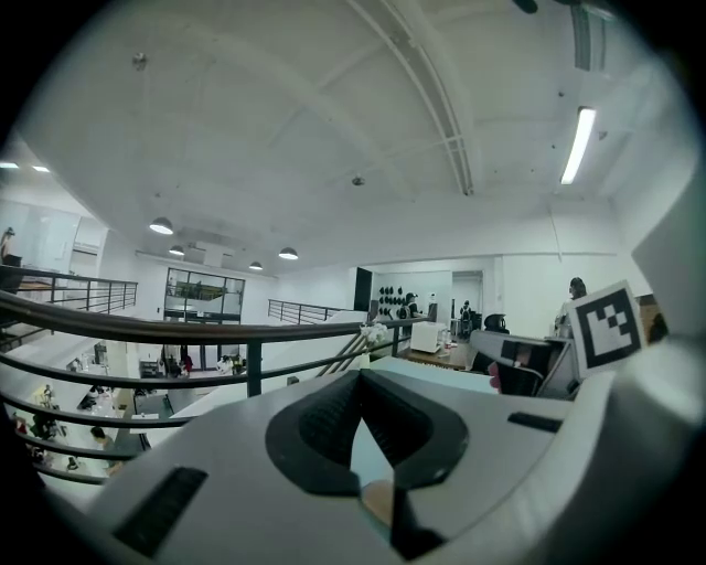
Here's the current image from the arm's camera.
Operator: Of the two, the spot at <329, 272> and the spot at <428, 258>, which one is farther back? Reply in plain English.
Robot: I think the spot at <329, 272>.
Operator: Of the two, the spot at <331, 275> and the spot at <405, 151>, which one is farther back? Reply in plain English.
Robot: I think the spot at <331, 275>.
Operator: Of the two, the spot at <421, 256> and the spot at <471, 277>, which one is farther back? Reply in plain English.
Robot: I think the spot at <471, 277>.
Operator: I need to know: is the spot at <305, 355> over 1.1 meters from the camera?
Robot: yes
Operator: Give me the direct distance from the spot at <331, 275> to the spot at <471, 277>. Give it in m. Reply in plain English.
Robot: About 4.44 meters.
